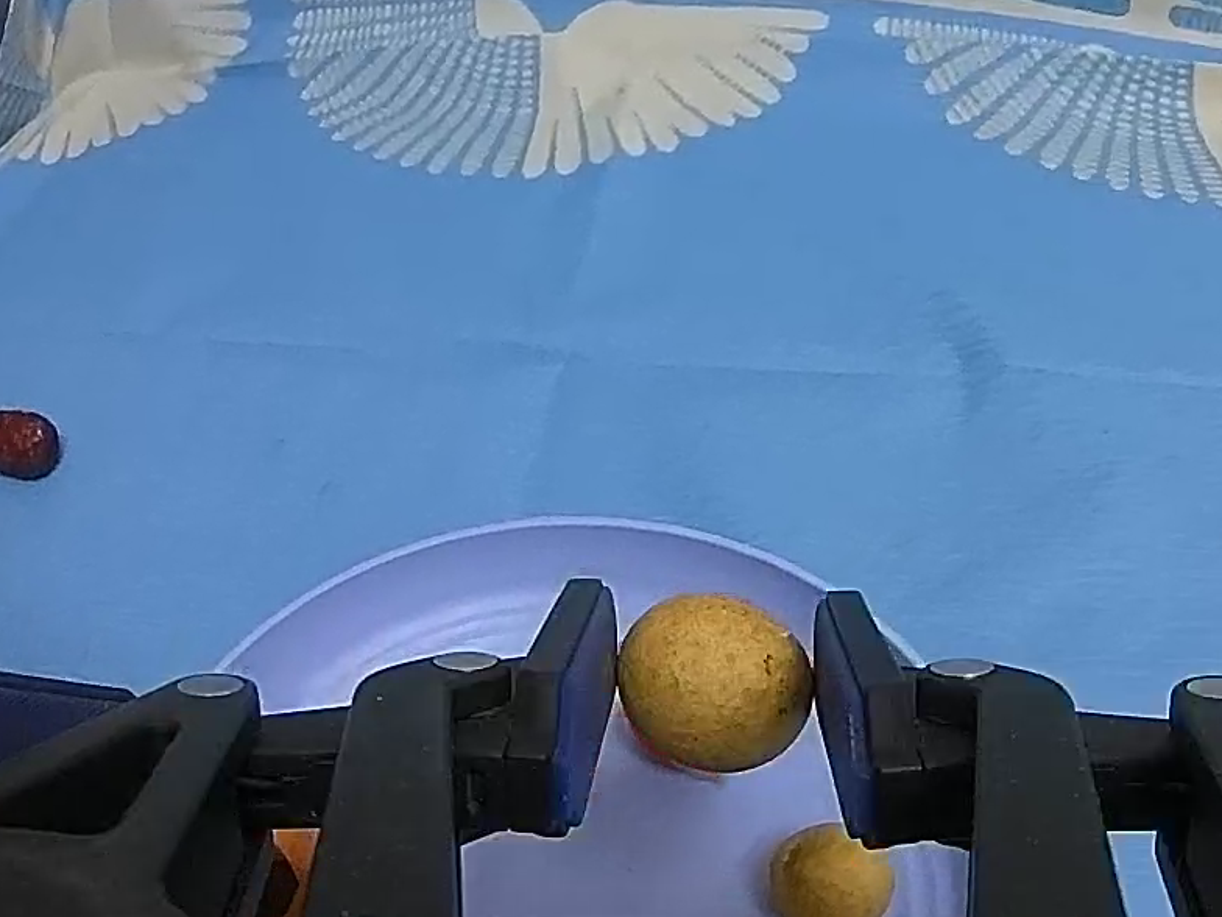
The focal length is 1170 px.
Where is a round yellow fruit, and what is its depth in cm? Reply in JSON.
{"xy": [713, 677], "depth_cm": 12.9}
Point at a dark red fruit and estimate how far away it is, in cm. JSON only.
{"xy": [21, 446], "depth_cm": 34.6}
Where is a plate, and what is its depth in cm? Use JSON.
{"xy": [669, 853], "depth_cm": 25.6}
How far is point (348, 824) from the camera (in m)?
0.071
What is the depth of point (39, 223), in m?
0.476
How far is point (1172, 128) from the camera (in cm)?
49.8
